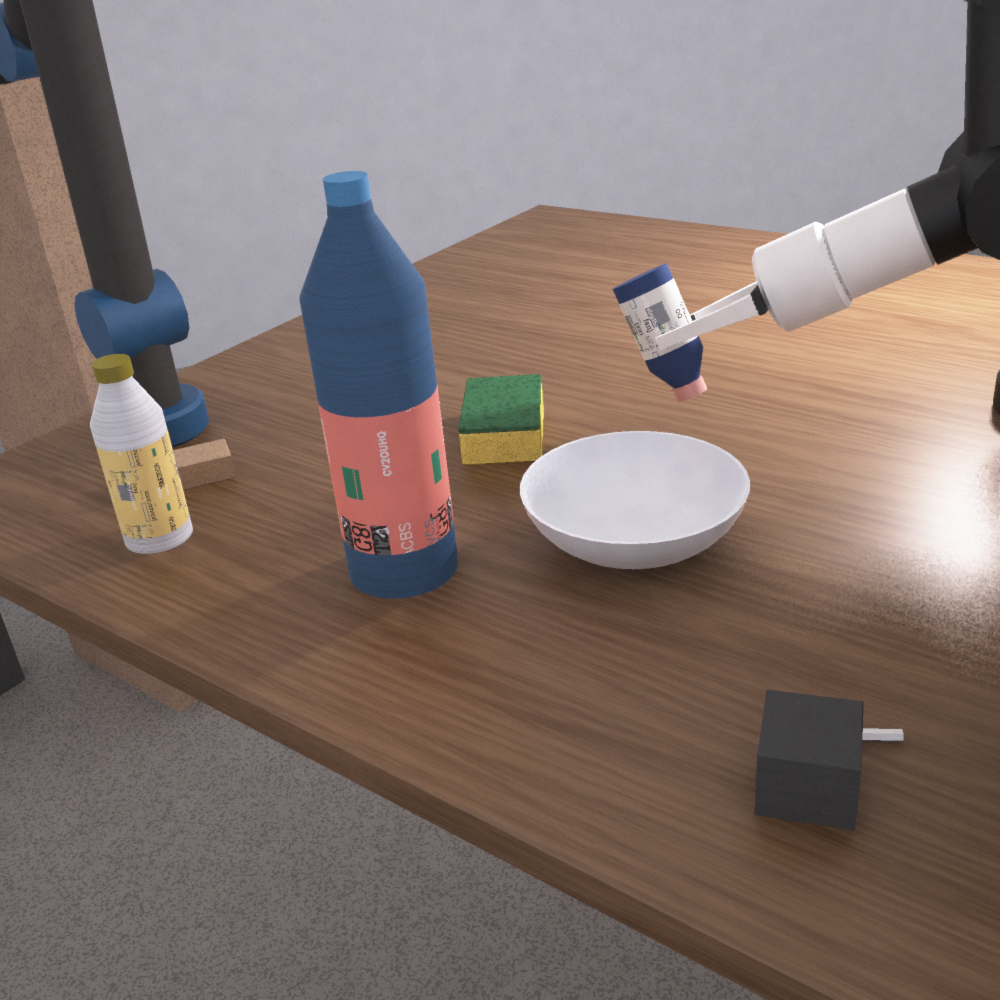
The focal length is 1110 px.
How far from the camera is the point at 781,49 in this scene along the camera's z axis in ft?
12.859

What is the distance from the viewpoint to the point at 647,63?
3797 millimetres

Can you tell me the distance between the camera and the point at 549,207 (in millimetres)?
1763

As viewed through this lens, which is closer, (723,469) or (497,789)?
(497,789)

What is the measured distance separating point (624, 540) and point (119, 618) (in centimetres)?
40.1

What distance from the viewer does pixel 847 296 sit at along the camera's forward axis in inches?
37.24

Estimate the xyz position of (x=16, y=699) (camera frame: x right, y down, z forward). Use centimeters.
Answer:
(-99.6, 41.1, 228.1)

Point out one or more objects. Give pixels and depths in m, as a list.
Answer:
- block [809, 759]: 0.603 m
- bowl [635, 497]: 0.939 m

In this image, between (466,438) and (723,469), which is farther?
(466,438)

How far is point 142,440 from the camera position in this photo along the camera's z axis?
0.893 metres

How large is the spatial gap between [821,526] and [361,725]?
1.332 feet

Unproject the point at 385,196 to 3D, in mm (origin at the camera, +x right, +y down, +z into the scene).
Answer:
(-386, -1024, 3734)

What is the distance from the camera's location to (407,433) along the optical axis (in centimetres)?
78.8

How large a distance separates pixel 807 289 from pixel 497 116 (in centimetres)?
301.3

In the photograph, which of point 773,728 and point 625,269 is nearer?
point 773,728

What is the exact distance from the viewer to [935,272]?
1368 millimetres

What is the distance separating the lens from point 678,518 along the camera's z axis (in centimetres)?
91.0

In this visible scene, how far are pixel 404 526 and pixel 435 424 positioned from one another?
0.261 ft
